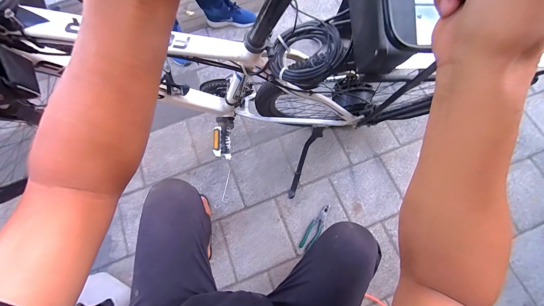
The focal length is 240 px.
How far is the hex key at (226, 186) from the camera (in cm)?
104.8
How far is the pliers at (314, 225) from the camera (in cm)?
98.6
